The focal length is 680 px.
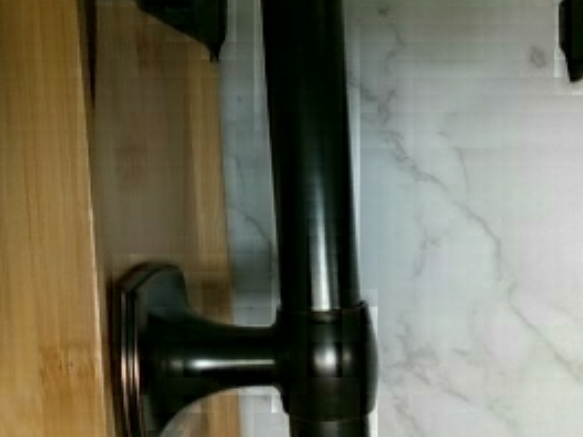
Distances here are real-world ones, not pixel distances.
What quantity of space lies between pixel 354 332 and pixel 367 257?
0.090 metres

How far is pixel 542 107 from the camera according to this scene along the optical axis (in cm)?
25.3

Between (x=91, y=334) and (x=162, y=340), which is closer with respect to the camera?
(x=91, y=334)

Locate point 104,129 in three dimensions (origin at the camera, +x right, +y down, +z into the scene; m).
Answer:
(-0.043, -0.021, 0.155)

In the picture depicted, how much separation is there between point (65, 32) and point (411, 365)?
0.185 metres

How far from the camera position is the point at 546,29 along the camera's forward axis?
0.250m

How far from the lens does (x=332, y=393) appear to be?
17.6cm

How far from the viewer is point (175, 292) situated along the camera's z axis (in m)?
0.196

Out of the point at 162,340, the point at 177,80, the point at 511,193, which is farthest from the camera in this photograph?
the point at 511,193

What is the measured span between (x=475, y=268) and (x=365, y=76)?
0.274ft

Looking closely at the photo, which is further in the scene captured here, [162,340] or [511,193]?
[511,193]

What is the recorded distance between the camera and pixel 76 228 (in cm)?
14.3

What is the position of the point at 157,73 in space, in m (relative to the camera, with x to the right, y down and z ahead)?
(-0.041, -0.045, 0.208)

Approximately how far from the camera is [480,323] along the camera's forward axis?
10.31 inches

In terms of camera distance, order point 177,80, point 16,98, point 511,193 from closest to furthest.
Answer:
point 16,98, point 177,80, point 511,193

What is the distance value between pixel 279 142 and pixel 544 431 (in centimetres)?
16.1

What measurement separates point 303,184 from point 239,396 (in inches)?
4.99

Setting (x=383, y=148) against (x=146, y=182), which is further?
(x=383, y=148)

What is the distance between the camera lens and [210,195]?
9.93 inches

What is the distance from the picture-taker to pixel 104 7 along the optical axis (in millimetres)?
164

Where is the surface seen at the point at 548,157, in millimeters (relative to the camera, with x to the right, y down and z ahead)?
(93, -22, 254)

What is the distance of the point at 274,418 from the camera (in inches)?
10.80
